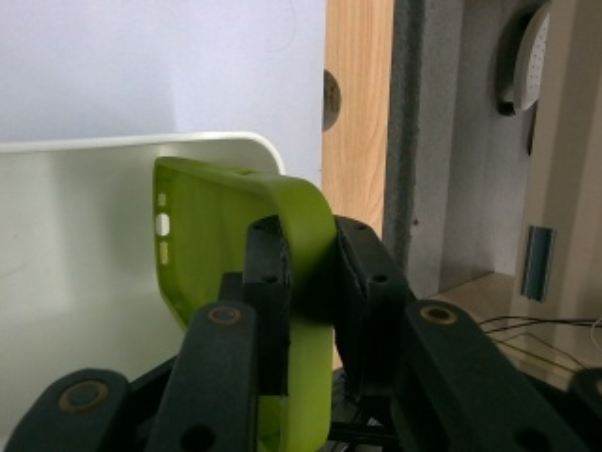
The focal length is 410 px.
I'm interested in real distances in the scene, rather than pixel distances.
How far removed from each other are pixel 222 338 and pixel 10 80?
0.19 m

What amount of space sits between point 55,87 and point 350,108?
0.23 meters

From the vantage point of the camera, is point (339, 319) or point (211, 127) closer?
point (339, 319)

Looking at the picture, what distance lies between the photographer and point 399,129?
1.36 meters

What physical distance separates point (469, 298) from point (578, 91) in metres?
0.82

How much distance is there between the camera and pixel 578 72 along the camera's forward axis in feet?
3.63

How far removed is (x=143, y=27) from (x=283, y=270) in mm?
195

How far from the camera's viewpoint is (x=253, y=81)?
262mm

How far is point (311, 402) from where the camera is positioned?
9.3 centimetres

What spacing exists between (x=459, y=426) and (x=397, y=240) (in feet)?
4.72

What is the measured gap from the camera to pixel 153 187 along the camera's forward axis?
22.4 centimetres

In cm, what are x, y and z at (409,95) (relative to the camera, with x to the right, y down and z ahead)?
(34.9, -42.6, 135.8)

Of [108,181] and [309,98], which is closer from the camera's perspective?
[108,181]

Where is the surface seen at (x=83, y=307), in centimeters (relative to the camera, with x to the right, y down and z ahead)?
(-12.1, 4.5, 21.7)

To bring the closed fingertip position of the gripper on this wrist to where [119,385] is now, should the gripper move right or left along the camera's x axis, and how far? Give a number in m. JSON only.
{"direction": "left", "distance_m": 0.026}

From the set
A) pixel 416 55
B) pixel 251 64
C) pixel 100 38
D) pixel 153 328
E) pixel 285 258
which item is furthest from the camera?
pixel 416 55

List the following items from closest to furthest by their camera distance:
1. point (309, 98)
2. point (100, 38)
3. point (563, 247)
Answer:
point (100, 38), point (309, 98), point (563, 247)

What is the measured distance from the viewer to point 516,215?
1.98m

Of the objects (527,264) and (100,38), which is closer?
(100,38)

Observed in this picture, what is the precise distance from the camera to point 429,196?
1520mm

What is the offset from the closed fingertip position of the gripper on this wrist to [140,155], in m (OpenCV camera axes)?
(-0.090, -0.046, 0.110)

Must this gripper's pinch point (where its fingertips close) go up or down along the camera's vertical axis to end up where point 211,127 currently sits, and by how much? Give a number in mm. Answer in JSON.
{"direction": "up", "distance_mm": 68}

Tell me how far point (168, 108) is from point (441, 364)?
0.704 feet

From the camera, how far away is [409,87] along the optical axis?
1352mm

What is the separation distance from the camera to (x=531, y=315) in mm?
1268

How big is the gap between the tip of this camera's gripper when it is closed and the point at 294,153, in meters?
0.19

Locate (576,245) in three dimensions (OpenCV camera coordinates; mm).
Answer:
(743, 53, 1161)
